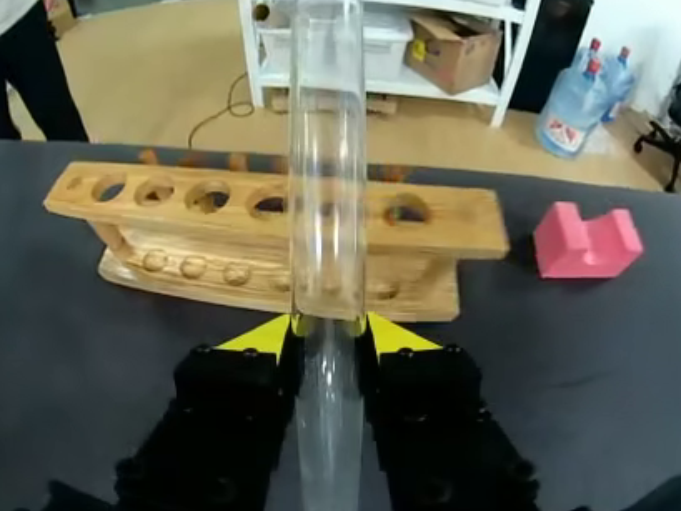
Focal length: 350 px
Query: Estimate depth: the point at x=605, y=263.
Result: Around 21.1 centimetres
Query: Could you estimate how far the point at x=87, y=69 is from the camera?
Result: Around 179.5 centimetres
Query: depth of the point at x=618, y=49
Result: Around 133.6 centimetres
Query: Could you estimate how far the point at x=365, y=335 is from the camera?
Result: Around 10.7 centimetres
Query: What's the depth of the point at x=70, y=253 in this frame?
Result: Around 22.4 centimetres
Query: Quick one: depth of the point at x=408, y=380?
Result: Around 7.8 centimetres
Query: What's the depth of the point at x=405, y=247 in this frame?
Result: Around 14.4 centimetres
